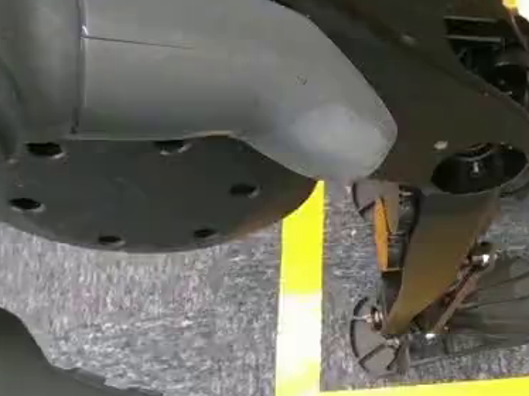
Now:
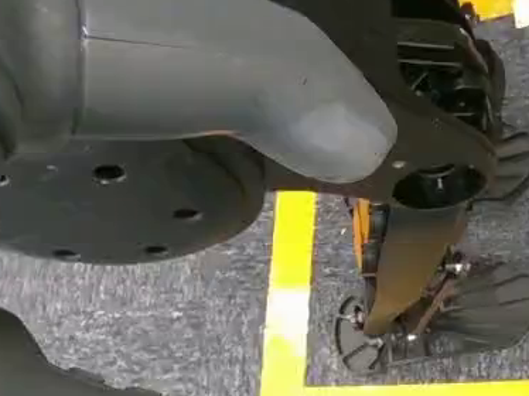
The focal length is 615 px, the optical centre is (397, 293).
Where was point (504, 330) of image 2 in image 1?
[523, 325]
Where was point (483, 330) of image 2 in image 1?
[501, 326]
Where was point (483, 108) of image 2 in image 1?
[524, 84]
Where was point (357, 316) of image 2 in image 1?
[373, 316]
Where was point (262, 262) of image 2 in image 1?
[271, 267]
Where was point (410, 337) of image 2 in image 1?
[429, 335]
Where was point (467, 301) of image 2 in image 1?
[485, 298]
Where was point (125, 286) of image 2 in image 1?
[132, 297]
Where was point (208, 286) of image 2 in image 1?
[217, 293]
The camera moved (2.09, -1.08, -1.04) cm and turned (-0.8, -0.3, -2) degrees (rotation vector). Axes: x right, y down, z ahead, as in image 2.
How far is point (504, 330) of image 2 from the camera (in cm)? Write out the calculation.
Match in image 1: (523, 325)
Lens distortion: small
Without the rotation = (523, 325) rotated by (0.8, 0.3, 2) degrees = (525, 321)
Disparity in x = 525 - 504 = 21 px
Pixels from centre = 525 - 397 = 128 px
Depth = (focal length · move right - pixels from centre · move ahead) / disparity = (615 · 2.09 - 128 · (-1.04)) / 21 = (1285.35 - (-133.12)) / 21 = 1418.47 / 21 = 67.5 cm
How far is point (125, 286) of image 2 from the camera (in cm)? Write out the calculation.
Match in image 1: (132, 297)
Lens distortion: small
Without the rotation = (132, 297) rotated by (0.8, 0.3, 2) degrees = (136, 279)
Disparity in x = 136 - 125 = 11 px
Pixels from centre = 136 - 397 = -261 px
Depth = (focal length · move right - pixels from centre · move ahead) / disparity = (615 · 2.09 - (-261) · (-1.04)) / 11 = (1285.35 - 271.44) / 11 = 1013.91 / 11 = 92.2 cm
